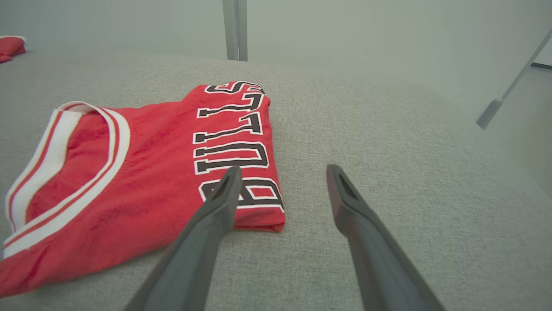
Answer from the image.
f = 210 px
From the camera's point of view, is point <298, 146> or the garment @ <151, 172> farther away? point <298, 146>
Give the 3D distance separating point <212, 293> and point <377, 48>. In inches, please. 32.3 inches
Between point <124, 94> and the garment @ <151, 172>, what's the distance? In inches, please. 7.7 inches
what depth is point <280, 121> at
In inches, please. 10.6 inches
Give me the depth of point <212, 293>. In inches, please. 5.8 inches
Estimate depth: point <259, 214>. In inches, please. 6.2 inches
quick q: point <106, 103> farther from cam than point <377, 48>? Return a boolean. false
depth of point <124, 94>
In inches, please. 11.5 inches
